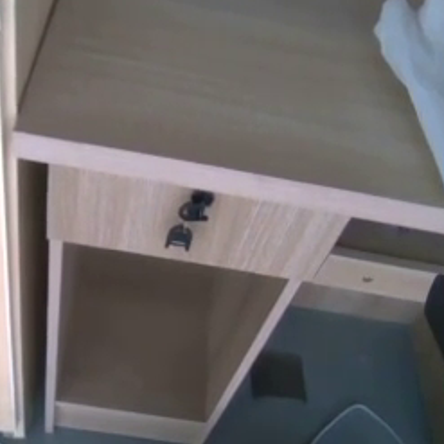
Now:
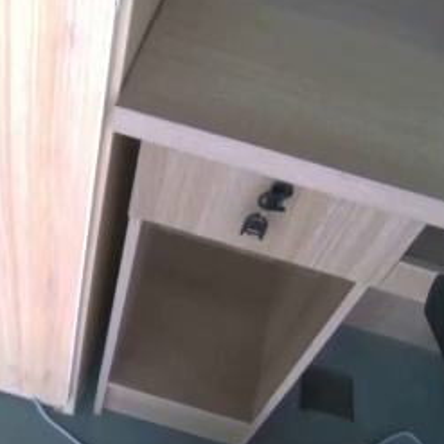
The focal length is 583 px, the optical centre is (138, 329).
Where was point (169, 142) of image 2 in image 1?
[78, 163]
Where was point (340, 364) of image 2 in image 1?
[285, 346]
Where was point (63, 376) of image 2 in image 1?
[8, 403]
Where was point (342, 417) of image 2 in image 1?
[295, 399]
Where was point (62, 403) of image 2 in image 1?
[11, 428]
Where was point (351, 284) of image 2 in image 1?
[285, 281]
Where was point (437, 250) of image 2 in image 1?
[361, 238]
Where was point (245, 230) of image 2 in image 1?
[170, 243]
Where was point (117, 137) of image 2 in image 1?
[22, 163]
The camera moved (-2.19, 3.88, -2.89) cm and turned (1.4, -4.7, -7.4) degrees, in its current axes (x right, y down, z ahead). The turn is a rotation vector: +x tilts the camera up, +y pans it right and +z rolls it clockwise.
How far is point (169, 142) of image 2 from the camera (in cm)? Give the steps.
In image 1: (78, 163)
Lens distortion: small
With the camera's turn undone = (78, 163) rotated by (-1.4, 4.7, 7.4) degrees = (147, 176)
Parallax in y = 176 - 142 = 34 px
Pixels from centre = 176 - 329 = -153 px
Depth = (focal length * move down - pixels from centre * move ahead) / parallax = (583 * 3.88 - (-153) * (-2.89)) / 34 = (2262.04 - 442.17) / 34 = 1819.87 / 34 = 53.5 cm
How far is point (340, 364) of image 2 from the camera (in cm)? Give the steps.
In image 1: (285, 346)
Lens distortion: small
With the camera's turn undone = (285, 346) rotated by (-1.4, 4.7, 7.4) degrees = (333, 383)
Parallax in y = 383 - 364 = 19 px
Pixels from centre = 383 - 329 = 54 px
Depth = (focal length * move down - pixels from centre * move ahead) / parallax = (583 * 3.88 - 54 * (-2.89)) / 19 = (2262.04 - (-156.06)) / 19 = 2418.1 / 19 = 127.3 cm
